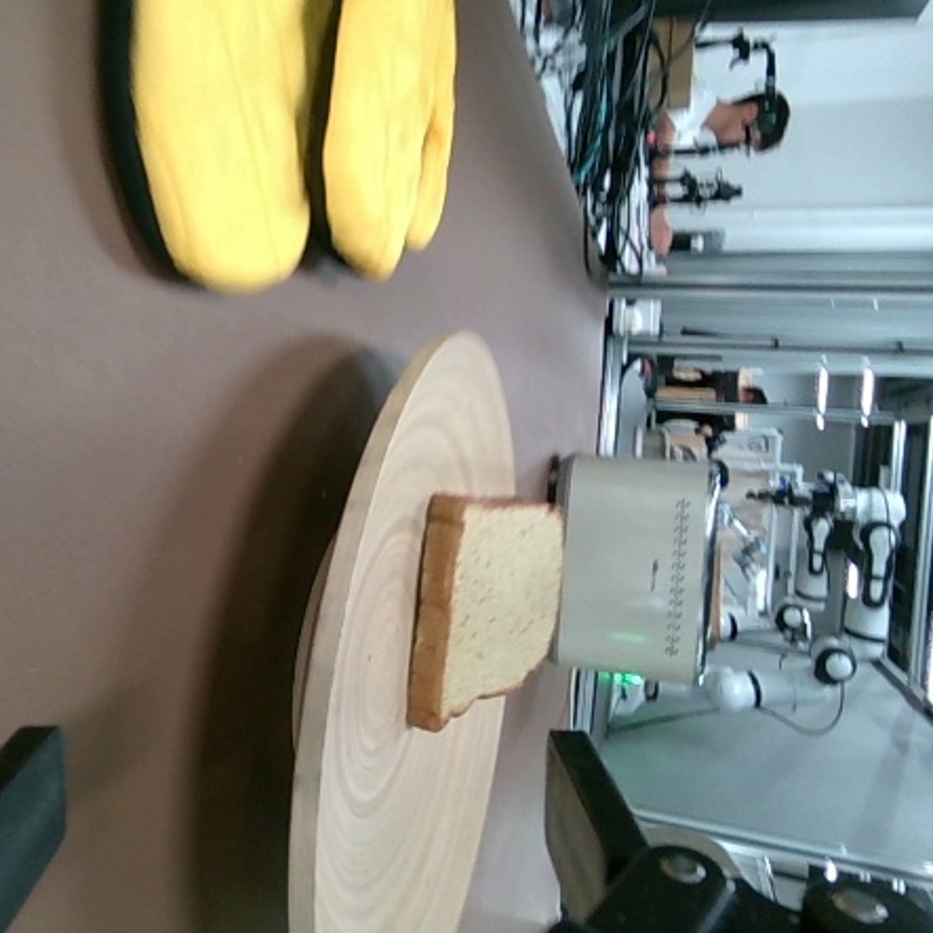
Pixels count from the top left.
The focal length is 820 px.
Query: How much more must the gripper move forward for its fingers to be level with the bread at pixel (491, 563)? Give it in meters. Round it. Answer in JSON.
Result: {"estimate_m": 0.17}
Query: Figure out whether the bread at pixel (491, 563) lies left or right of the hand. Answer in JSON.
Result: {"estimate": "right"}
